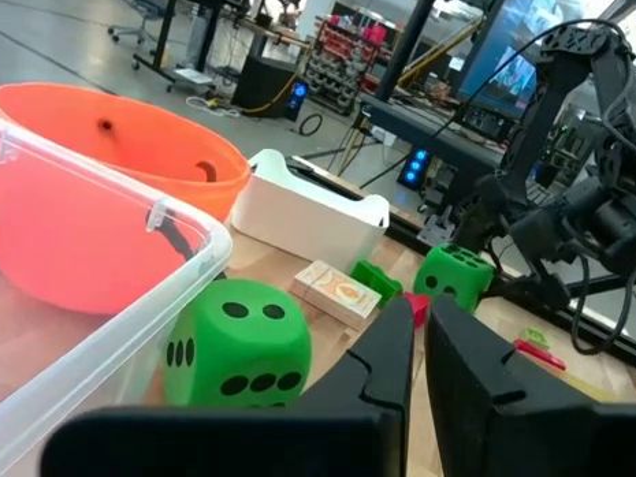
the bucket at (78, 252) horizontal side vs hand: left
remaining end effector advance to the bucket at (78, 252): 6in
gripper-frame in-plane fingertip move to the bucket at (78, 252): left: 8in, down: 2in
